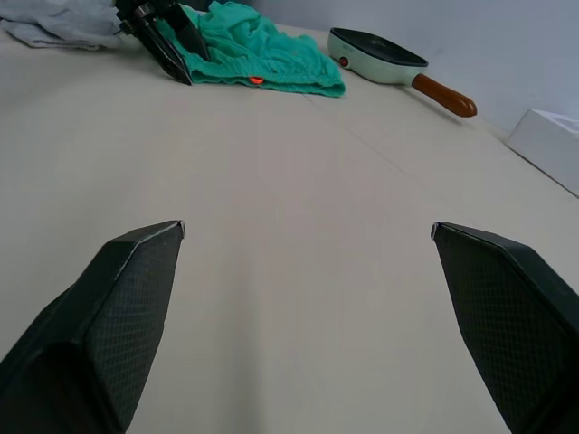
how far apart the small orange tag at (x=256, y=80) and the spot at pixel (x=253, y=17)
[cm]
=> 9.1
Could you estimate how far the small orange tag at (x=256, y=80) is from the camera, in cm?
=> 44.4
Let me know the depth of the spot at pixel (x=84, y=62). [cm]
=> 37.2
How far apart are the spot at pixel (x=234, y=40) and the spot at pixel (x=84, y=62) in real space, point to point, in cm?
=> 17.7
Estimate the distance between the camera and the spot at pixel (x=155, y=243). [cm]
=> 8.0
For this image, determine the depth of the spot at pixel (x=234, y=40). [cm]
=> 44.8
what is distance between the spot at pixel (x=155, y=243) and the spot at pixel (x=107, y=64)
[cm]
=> 38.6
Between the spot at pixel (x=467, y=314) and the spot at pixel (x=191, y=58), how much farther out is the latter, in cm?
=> 31.8
